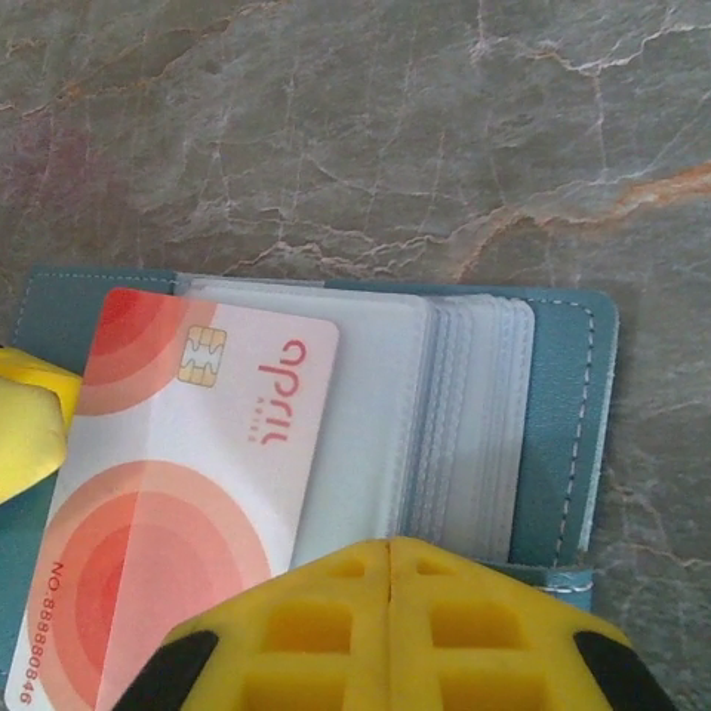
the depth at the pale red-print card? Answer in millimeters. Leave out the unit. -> 106
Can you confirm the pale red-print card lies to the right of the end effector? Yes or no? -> no
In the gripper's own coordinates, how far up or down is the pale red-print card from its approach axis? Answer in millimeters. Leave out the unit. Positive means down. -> -4
